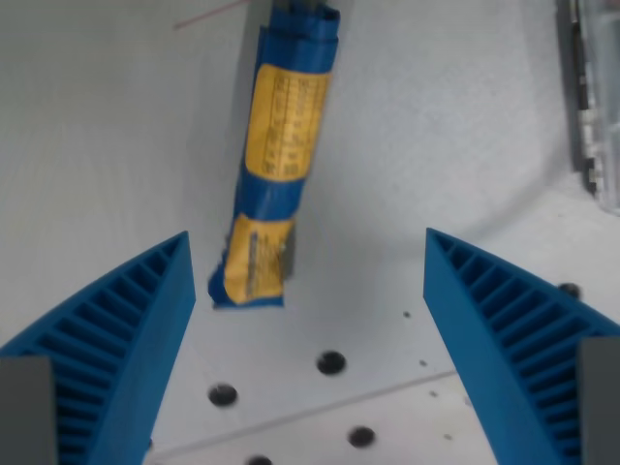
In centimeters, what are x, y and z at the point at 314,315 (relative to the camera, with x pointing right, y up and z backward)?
(0.1, -4.5, -34.2)

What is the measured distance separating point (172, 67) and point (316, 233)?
0.11 metres

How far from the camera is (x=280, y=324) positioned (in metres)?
0.34

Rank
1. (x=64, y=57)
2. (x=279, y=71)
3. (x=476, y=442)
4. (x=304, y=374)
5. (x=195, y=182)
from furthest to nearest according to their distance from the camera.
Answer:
(x=476, y=442)
(x=304, y=374)
(x=195, y=182)
(x=64, y=57)
(x=279, y=71)

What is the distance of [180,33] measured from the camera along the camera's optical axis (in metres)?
0.27

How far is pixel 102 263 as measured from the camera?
32.3cm

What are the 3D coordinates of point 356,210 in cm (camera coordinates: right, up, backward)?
(2.3, 1.5, -31.4)

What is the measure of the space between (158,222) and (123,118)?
2.23 inches

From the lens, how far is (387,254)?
0.33 meters

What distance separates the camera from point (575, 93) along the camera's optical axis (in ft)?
0.95

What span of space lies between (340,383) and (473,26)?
0.711 feet

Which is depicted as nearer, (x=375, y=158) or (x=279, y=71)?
(x=279, y=71)

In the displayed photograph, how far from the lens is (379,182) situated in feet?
1.01

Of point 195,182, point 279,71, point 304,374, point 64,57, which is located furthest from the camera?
point 304,374

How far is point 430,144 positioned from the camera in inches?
11.81

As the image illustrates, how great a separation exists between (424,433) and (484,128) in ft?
0.67

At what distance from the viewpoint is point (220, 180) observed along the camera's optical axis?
30.4 centimetres

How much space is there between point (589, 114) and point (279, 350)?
0.689 ft

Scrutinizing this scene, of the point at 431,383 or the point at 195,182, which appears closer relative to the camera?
the point at 195,182

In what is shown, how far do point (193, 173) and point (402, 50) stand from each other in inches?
4.74

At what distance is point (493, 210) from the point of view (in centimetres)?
31.7

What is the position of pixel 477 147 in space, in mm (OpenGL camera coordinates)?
(84, 47, -301)

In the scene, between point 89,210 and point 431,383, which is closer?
point 89,210
